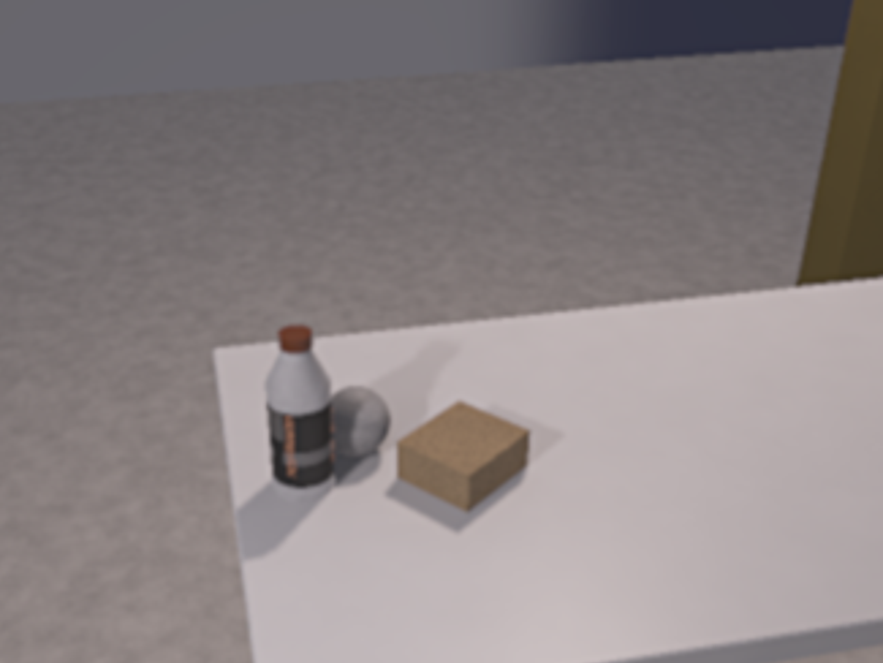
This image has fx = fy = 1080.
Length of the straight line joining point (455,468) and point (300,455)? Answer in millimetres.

136

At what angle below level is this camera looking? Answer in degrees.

28

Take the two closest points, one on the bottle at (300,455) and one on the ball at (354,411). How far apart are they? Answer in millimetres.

10

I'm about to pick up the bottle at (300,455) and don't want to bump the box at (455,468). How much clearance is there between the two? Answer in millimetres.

57

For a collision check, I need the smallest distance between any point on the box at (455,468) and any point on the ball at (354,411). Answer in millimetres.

26

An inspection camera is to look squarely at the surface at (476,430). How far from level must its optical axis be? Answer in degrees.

90

